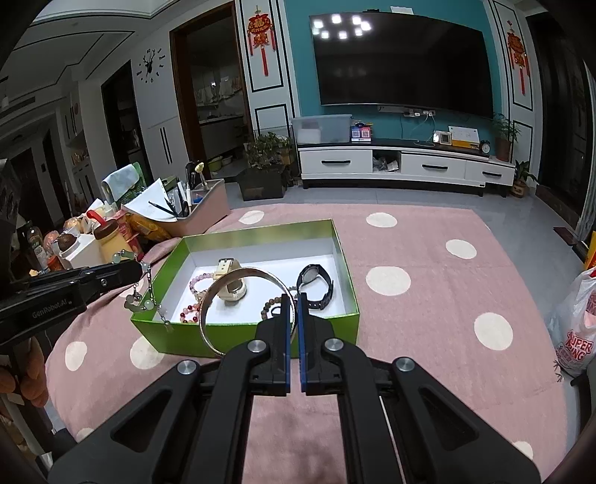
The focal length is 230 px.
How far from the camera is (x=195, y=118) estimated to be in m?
2.333

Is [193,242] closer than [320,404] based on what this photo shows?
No

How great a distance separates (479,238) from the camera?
383 mm

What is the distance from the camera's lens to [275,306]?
323mm

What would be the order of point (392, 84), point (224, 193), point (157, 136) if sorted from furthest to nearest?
point (157, 136)
point (392, 84)
point (224, 193)

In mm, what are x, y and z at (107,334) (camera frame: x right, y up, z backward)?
(-337, -166, -284)

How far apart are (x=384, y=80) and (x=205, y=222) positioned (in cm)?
187.8

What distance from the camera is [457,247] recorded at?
37.6cm

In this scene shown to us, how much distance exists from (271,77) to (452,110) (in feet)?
5.480

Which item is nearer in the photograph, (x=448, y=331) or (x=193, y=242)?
(x=448, y=331)

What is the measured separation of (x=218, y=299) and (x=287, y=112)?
2.015 meters

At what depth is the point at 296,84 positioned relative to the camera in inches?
67.78

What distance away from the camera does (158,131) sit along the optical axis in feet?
7.570

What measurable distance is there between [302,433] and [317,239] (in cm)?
29.9

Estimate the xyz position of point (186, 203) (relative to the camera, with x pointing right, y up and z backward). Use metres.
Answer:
(-0.266, 0.095, -0.514)

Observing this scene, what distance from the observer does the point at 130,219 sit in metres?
0.459

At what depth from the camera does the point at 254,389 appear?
0.066 m

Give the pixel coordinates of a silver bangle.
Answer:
(208, 302)
